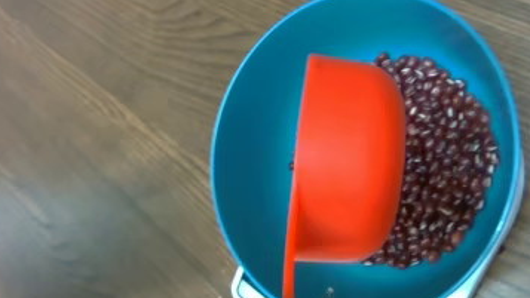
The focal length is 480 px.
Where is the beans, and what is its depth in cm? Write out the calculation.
Position in the image: (447, 184)
Edge pixels: (428, 261), (437, 63)
Size in pixels = sqrt((437 - 428)^2 + (261 - 63)^2) = 198 px
Physical size: about 11.0 cm
Depth = focal length * physical size / size in pixels = 480 * 11.0 / 198 = 26.7 cm
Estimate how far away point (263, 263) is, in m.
0.268
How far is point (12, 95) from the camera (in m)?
0.603
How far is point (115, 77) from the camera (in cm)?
49.9
